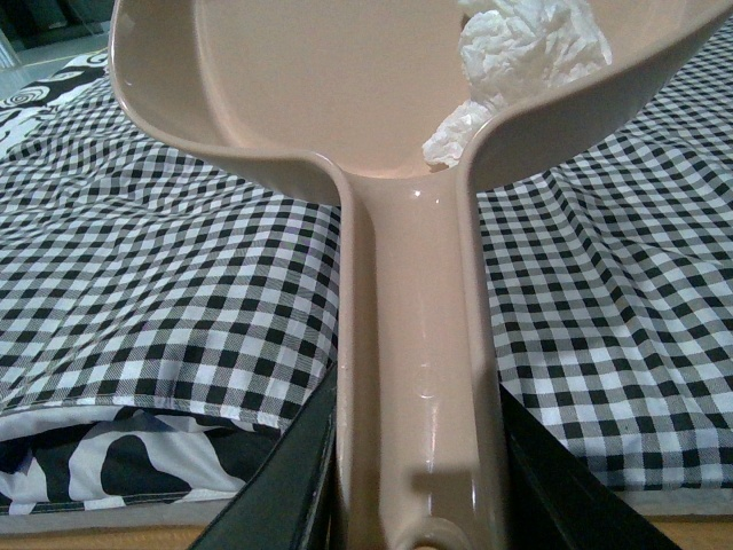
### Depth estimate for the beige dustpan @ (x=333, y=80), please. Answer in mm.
196 millimetres

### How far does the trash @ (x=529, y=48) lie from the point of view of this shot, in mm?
143 millimetres

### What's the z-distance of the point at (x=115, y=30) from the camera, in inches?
7.2 inches

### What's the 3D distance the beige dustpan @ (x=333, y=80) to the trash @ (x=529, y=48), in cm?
8.5 centimetres

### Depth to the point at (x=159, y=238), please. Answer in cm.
37.8 centimetres

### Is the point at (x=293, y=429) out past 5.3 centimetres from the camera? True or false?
True

